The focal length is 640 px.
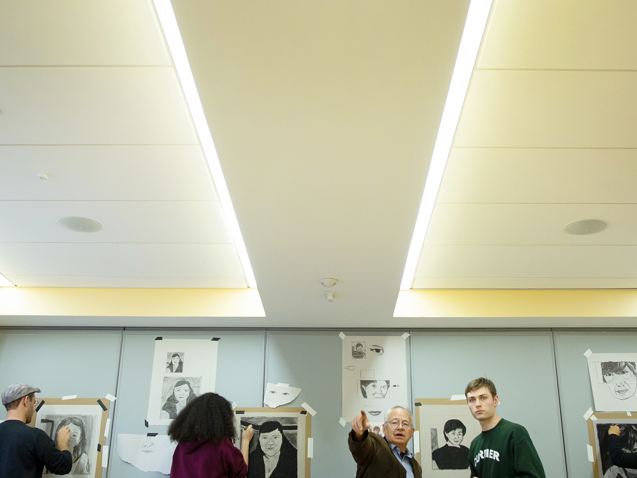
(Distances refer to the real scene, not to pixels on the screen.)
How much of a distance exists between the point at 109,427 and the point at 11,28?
125 inches

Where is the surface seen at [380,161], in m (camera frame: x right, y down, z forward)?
(0.25, -0.31, 2.53)

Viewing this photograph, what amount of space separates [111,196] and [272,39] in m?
1.74

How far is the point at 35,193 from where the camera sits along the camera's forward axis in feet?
10.9

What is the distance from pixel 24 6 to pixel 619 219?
306cm

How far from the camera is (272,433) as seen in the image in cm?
457

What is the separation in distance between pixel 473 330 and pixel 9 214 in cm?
327

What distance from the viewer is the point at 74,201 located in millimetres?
3410

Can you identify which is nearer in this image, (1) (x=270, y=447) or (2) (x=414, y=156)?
(2) (x=414, y=156)

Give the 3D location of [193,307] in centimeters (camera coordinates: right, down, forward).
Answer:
(-91, 50, 464)

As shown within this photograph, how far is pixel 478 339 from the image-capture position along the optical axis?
4803mm

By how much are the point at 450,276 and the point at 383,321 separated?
0.63 m

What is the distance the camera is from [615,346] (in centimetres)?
474

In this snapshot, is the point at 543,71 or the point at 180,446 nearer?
the point at 543,71

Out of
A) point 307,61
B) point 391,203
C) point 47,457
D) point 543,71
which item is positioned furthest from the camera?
point 47,457

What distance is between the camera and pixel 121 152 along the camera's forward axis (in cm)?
295

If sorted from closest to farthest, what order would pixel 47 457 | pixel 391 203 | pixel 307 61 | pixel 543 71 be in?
1. pixel 307 61
2. pixel 543 71
3. pixel 391 203
4. pixel 47 457

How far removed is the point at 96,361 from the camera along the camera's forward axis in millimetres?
4780

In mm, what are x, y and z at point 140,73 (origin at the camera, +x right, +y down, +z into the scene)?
(-670, -624, 2433)

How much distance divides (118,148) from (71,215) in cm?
86

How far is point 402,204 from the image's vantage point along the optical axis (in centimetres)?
287

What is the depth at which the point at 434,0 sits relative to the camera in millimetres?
1763

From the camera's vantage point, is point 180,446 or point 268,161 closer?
point 268,161
